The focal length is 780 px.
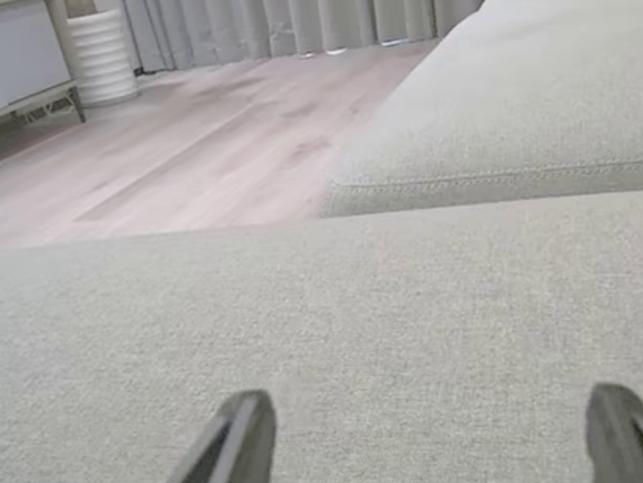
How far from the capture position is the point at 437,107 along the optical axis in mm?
832

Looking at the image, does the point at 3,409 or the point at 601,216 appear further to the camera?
the point at 601,216

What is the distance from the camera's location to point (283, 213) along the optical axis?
5.975 ft

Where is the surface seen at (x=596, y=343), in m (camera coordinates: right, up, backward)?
(0.109, -0.040, -0.295)

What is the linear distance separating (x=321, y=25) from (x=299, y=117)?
153.7 centimetres

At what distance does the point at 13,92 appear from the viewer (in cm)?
304.4

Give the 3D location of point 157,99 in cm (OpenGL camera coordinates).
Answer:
(-71.0, 61.2, -365.9)

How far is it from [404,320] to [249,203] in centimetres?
161.5

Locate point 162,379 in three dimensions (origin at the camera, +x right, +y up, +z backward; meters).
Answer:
(-0.069, -0.061, -0.343)

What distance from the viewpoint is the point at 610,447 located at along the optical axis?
0.091m

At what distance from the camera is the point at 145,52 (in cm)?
448.7

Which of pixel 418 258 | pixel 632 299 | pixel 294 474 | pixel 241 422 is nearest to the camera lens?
pixel 241 422

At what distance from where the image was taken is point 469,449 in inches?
10.01

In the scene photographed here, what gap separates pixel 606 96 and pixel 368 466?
0.594 meters

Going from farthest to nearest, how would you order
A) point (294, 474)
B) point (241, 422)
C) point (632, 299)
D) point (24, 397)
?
point (24, 397)
point (632, 299)
point (294, 474)
point (241, 422)

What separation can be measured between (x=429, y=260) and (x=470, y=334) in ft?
0.292

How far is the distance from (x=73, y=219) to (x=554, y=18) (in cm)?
136.7

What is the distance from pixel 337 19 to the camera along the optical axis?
13.457ft

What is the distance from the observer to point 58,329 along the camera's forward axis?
42.0 centimetres

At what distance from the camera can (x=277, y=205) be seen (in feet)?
6.235

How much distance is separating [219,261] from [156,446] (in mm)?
184
